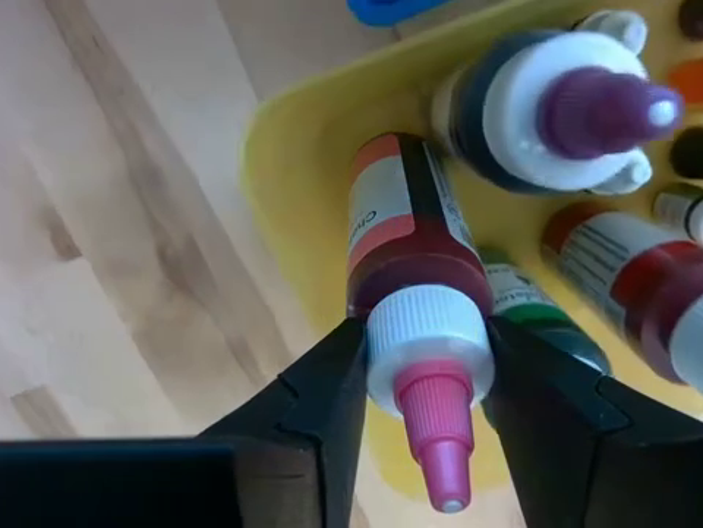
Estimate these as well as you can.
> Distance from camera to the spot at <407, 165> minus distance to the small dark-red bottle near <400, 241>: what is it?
0.030 metres
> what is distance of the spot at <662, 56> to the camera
0.163 metres
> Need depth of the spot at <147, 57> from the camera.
0.174 metres
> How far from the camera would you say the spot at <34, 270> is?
0.198 metres
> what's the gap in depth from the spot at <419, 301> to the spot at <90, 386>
0.119 metres
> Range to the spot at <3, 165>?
0.187 metres
